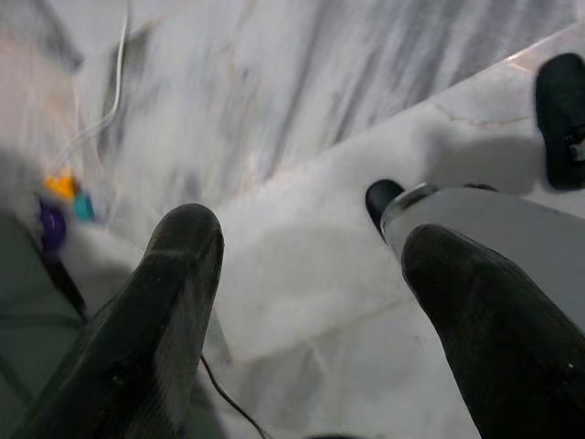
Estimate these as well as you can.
The distance between the lens and the surface at (312, 390) is 69 centimetres.
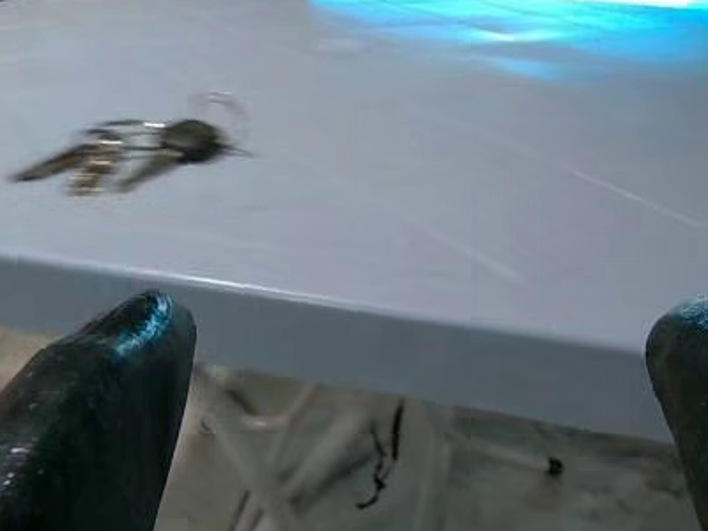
The distance between the lens and the surface at (707, 284) is 27 centimetres.
